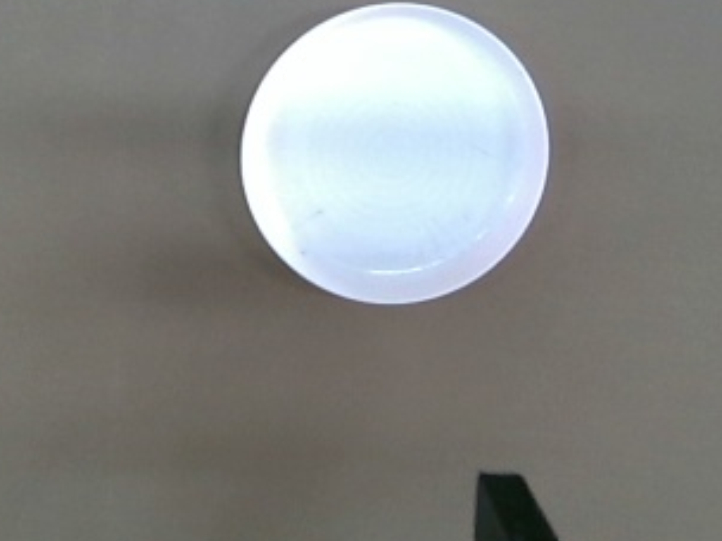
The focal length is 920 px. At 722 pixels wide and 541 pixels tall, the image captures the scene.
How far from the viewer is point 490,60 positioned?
1.800 ft

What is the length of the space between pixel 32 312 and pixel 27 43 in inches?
6.74

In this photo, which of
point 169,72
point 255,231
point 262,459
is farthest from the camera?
point 262,459

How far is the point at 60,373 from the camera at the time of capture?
23.39 inches

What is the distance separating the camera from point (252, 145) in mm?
550

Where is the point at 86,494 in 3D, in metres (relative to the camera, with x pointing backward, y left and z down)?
(-0.623, 0.185, 0.150)

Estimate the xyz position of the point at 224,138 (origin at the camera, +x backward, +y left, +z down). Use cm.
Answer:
(-55.7, 8.4, -8.1)

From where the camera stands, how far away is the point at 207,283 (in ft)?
1.920

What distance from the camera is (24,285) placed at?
573 mm

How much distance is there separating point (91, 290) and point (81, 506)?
0.154m

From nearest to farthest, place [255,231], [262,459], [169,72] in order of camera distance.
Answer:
[169,72], [255,231], [262,459]

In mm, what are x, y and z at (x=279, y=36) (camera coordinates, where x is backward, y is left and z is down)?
(-541, 49, -141)

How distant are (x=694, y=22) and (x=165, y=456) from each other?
43.6cm

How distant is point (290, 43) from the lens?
1.783 feet

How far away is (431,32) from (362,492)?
0.310m

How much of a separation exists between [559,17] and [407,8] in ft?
0.317

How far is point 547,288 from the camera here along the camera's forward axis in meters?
0.610

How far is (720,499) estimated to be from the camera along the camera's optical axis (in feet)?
2.198

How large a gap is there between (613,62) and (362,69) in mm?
155

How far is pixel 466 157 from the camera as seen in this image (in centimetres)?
57.2

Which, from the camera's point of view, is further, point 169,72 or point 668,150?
point 668,150

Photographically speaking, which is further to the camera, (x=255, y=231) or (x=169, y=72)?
(x=255, y=231)

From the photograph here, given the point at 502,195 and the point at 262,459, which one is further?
the point at 262,459
